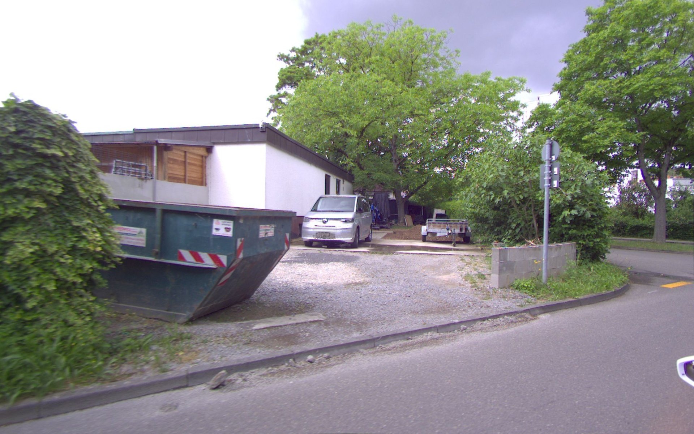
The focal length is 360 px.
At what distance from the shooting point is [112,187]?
8.64 metres

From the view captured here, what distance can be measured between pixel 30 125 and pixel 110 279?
6.99ft

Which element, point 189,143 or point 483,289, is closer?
point 483,289

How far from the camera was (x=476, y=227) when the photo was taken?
16.5m

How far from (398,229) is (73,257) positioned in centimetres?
1811

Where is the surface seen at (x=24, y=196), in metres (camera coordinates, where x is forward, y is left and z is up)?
(3.34, 3.04, 0.21)

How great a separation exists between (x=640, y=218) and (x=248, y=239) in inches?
1340

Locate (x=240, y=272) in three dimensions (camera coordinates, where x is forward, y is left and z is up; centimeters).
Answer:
(485, 149, -69)

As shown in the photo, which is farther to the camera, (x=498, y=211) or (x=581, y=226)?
(x=498, y=211)

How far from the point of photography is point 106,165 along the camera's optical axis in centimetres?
1061

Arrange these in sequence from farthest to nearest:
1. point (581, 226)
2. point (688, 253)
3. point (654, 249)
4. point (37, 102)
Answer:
point (654, 249) > point (688, 253) > point (581, 226) > point (37, 102)

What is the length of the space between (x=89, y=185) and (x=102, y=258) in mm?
814

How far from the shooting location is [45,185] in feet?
11.1

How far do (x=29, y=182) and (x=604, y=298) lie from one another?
29.2ft

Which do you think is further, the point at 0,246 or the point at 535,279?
the point at 535,279

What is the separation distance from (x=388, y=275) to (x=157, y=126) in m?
9.83

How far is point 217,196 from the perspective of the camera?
12.2 meters

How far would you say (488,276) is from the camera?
23.5ft

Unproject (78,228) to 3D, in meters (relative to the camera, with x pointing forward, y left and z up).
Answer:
(3.57, 2.71, -0.09)

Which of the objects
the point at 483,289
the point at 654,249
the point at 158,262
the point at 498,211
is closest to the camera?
the point at 158,262

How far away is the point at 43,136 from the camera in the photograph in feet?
11.4

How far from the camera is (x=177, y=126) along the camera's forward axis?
12.3 m

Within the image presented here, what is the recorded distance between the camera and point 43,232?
335 cm
